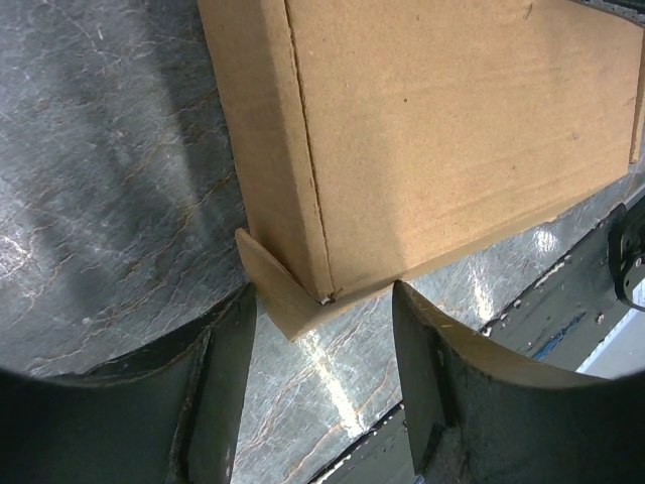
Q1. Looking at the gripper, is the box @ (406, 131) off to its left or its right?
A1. Right, I think.

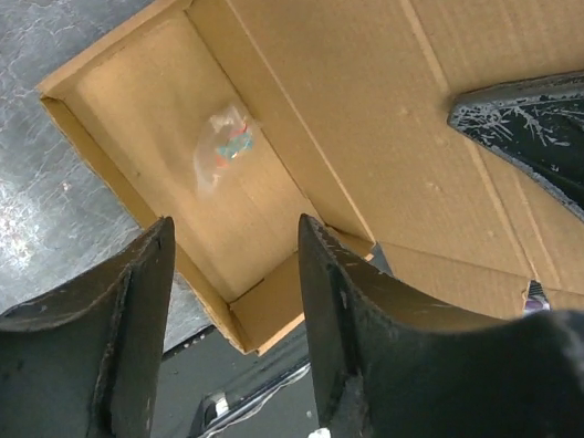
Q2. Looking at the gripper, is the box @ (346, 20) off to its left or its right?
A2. Right, I think.

